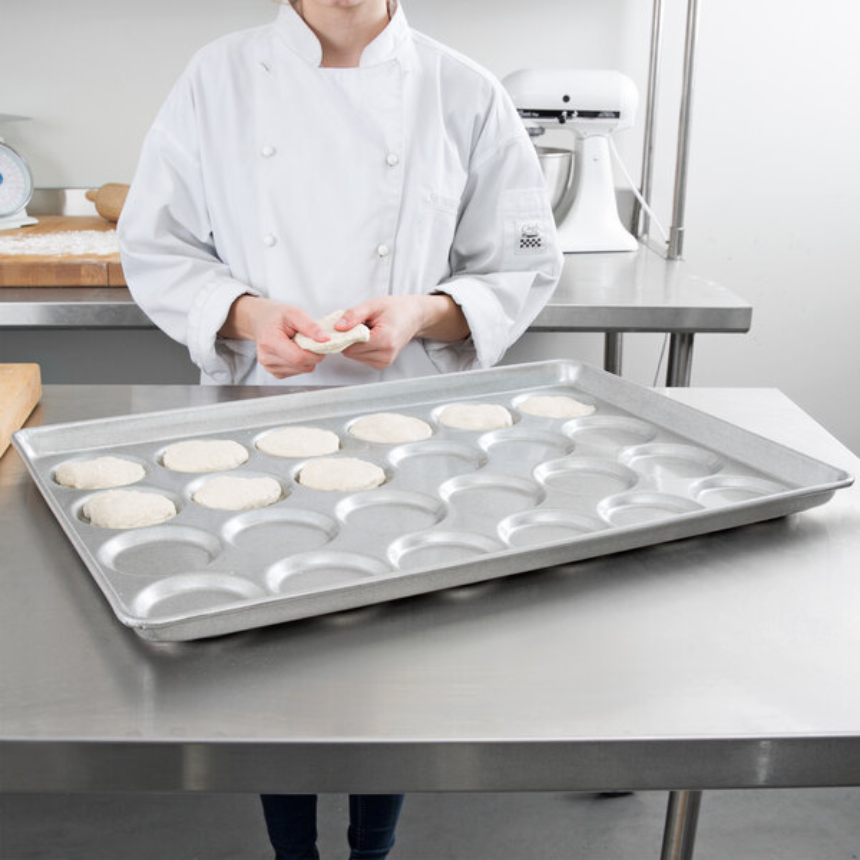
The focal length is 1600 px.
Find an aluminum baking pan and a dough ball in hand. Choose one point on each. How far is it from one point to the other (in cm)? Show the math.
Aluminum baking pan: at (420, 493), depth ≈ 149.9 cm
Dough ball in hand: at (333, 336), depth ≈ 174.1 cm
Gap across the image ≈ 18.8 cm
Depth gap = 174.1 - 149.9 = 24.2 cm
Distance = √(gap across the image² + depth gap²) = √(18.8² + 24.2²) = 30.6 cm
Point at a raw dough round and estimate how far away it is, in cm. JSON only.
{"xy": [128, 509], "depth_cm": 144.0}
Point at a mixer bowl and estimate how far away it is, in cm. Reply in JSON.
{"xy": [556, 174], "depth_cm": 289.0}
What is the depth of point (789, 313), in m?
3.336
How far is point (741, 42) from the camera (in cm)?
313.5
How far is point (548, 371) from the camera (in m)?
1.813
